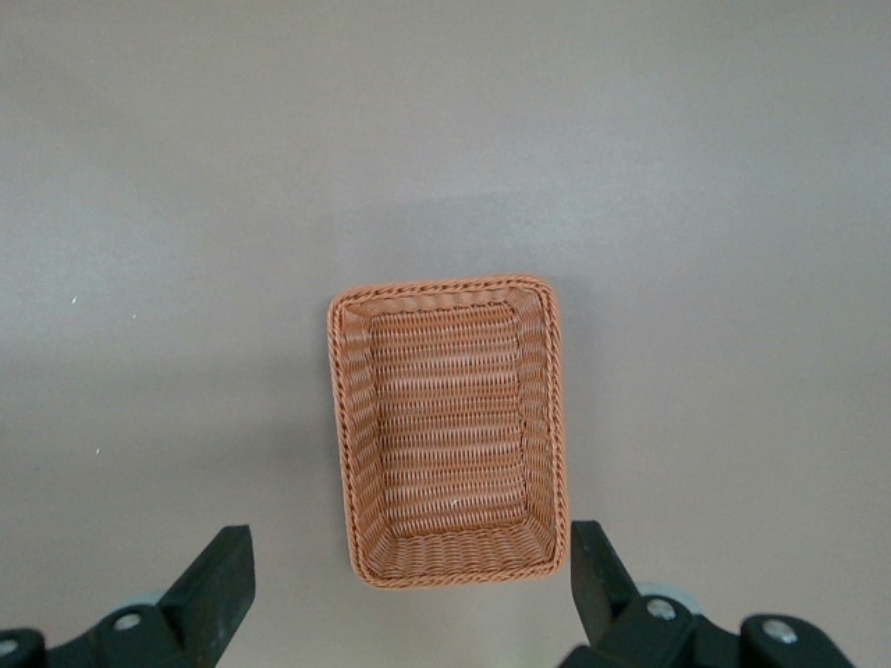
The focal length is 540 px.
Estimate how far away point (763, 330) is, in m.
0.623
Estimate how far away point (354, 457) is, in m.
0.592
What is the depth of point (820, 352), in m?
0.625
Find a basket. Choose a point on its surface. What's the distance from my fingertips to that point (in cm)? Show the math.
Where the fingertips would meet: at (413, 532), depth ≈ 16.4 cm
Basket: at (447, 365), depth ≈ 63.1 cm
Ahead = object depth − fingertip depth = 63.1 − 16.4 = 46.7 cm
Right of the fingertips ≈ 0.9 cm
Down from the fingertips ≈ -2.6 cm
Straight-line distance = √(ahead² + right² + down²) = √(46.7² + 0.9² + (-2.6)²) = 46.8 cm
